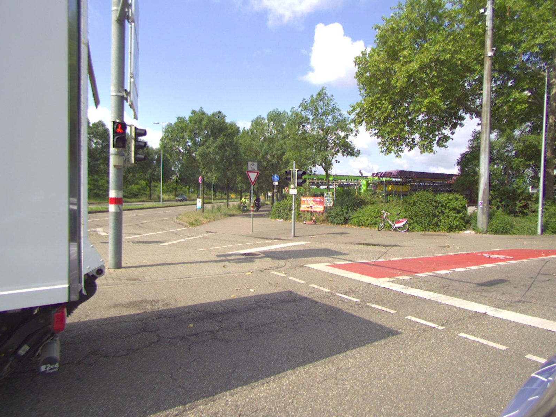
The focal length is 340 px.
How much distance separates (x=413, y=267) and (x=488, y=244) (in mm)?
7779

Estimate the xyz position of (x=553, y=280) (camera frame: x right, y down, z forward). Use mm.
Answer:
(5760, 1445, 7458)

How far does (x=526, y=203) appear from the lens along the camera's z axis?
876 inches

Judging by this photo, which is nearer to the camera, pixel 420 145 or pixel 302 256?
pixel 302 256

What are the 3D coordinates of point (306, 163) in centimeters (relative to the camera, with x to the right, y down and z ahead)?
(167, -262, 2078)

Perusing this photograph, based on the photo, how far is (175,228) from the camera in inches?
778

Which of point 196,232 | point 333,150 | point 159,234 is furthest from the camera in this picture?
point 333,150

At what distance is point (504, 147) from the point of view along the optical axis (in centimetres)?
1986

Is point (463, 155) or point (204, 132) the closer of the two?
point (463, 155)

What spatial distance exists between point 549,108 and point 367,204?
12041 millimetres

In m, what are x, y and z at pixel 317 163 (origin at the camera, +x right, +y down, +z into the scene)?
(2.26, -2.55, 20.26)

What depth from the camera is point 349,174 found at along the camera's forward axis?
33.6 metres

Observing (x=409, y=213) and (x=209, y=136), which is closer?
(x=409, y=213)

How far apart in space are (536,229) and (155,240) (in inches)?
761

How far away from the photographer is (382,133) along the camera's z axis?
21.9 metres

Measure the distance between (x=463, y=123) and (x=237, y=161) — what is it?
60.6 ft

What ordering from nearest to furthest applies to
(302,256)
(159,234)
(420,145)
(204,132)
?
1. (302,256)
2. (159,234)
3. (420,145)
4. (204,132)

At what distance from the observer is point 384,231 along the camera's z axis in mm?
18720

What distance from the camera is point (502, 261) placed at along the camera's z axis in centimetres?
1000

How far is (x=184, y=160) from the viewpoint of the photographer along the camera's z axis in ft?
88.5

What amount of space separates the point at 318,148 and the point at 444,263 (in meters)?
13.5

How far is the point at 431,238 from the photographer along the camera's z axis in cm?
1629

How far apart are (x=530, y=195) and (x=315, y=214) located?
13.0m
